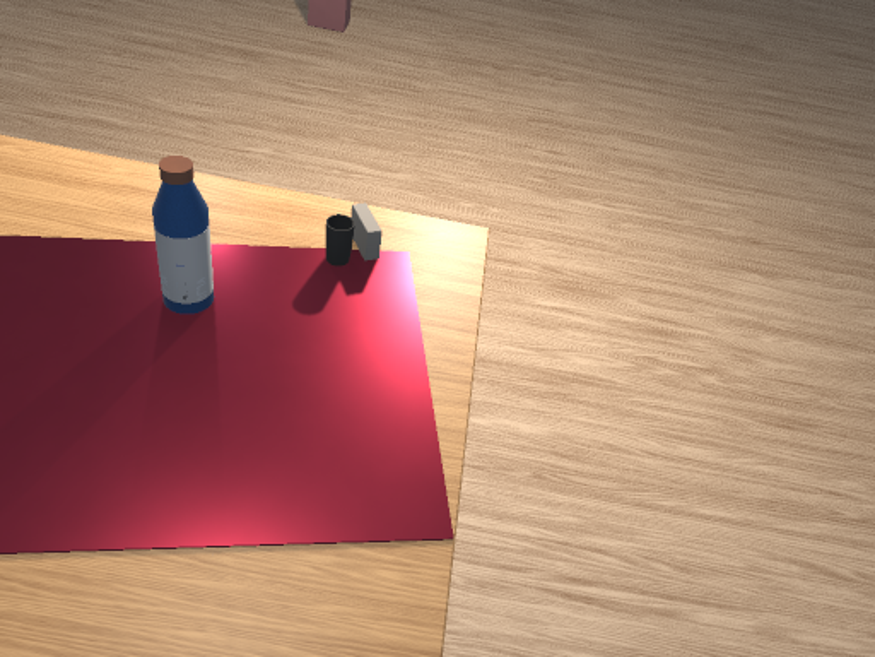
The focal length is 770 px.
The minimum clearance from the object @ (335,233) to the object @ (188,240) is 13.5cm.
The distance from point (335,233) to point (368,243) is 4.7cm.
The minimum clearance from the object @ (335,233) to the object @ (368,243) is 1.4cm.
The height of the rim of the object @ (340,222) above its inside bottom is 4.7cm.
